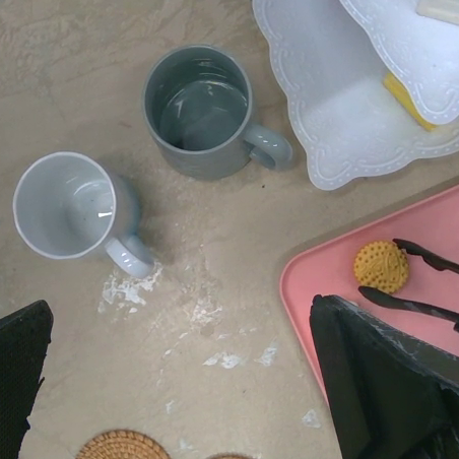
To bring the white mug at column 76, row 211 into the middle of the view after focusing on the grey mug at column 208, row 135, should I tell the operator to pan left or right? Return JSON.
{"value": "left"}
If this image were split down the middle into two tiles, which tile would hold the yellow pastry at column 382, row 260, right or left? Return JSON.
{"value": "right"}
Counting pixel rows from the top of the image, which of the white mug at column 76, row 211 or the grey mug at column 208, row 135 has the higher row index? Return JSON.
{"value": "the white mug"}
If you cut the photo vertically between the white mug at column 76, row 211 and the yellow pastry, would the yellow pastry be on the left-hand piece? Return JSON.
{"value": "no"}
